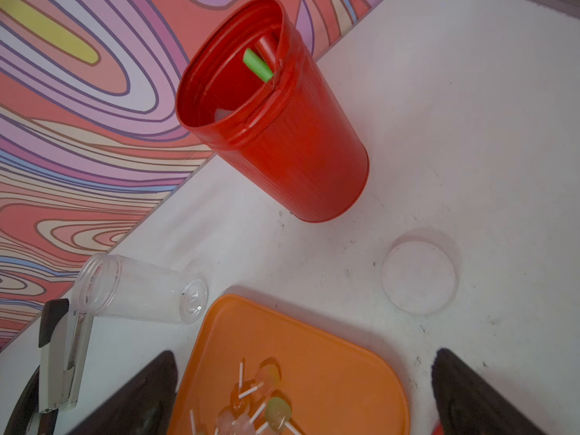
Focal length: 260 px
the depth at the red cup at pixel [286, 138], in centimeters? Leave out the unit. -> 18.6
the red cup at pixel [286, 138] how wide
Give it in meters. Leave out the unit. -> 0.091
